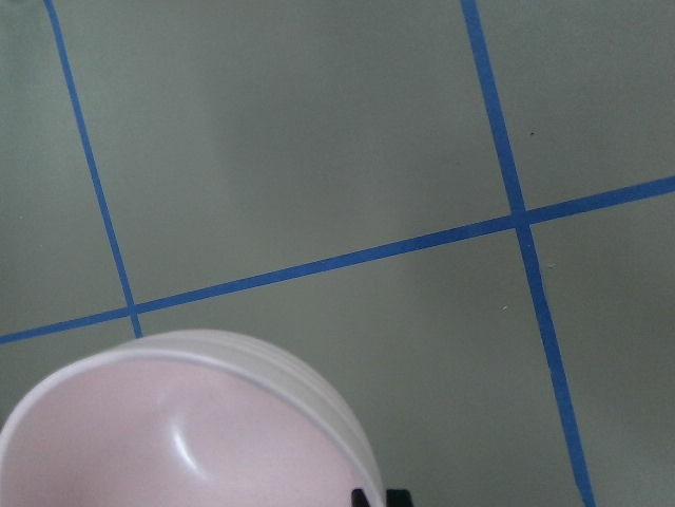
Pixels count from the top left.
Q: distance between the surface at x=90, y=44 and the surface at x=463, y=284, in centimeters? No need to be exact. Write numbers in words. Forty-three centimetres
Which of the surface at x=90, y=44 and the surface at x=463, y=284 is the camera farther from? The surface at x=90, y=44
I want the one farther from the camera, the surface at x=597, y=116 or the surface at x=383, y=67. The surface at x=383, y=67
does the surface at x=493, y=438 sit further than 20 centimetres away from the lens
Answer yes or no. Yes
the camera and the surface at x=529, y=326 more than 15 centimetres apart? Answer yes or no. Yes
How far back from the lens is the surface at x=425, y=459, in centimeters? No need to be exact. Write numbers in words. Forty centimetres
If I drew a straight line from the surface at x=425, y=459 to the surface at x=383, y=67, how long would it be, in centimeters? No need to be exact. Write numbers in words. Thirty-two centimetres
